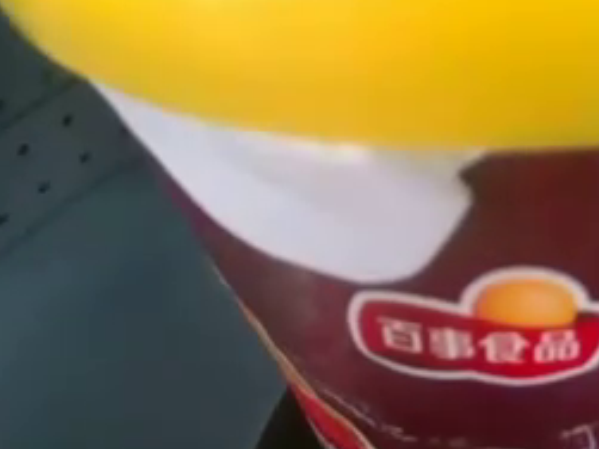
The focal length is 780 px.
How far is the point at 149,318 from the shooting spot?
345mm

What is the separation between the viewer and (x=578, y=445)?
0.178 feet

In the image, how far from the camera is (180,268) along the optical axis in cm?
36.2

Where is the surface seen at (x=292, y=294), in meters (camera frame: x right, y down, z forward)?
(0.000, 0.005, 0.051)

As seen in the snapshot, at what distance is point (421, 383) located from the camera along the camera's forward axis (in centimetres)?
5.2

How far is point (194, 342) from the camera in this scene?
33.5cm

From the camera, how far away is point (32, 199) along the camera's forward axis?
37.1 cm

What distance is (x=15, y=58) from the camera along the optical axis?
33.9 cm

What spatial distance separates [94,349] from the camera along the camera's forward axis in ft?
1.105

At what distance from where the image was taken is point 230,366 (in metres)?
0.326
